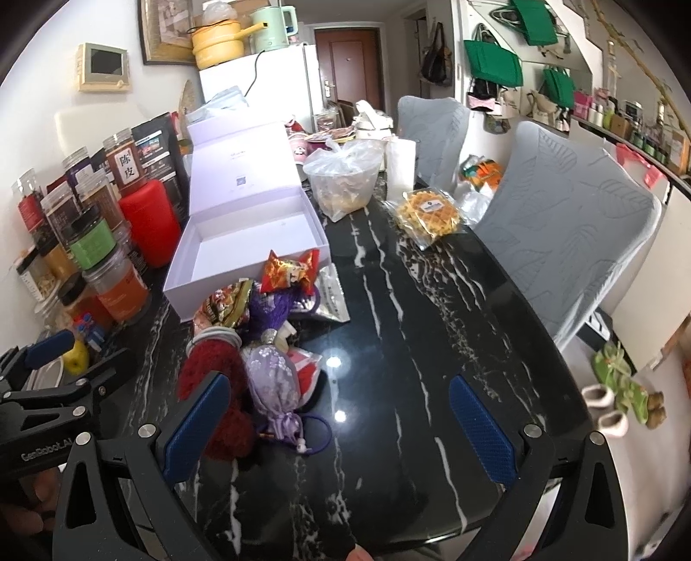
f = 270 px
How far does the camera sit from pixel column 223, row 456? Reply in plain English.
From the lens, pixel column 223, row 456 is about 17.0cm away.
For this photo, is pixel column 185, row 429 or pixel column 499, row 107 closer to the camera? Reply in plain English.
Looking at pixel column 185, row 429 and pixel column 499, row 107, what sits nearer the lens is pixel column 185, row 429.
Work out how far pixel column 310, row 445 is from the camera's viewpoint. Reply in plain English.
Relative to the camera, pixel column 310, row 445 sits at a depth of 20.4cm.
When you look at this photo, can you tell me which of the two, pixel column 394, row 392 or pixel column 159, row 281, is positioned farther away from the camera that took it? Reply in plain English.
In this photo, of pixel column 394, row 392 and pixel column 159, row 281, the more distant one is pixel column 159, row 281.
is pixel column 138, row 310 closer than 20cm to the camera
nope
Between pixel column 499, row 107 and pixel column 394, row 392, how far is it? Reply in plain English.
Taking depth into account, pixel column 394, row 392 and pixel column 499, row 107 are 213.5cm apart.
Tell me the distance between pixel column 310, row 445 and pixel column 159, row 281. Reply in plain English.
The actual distance between pixel column 310, row 445 and pixel column 159, row 281 is close to 38.3cm.
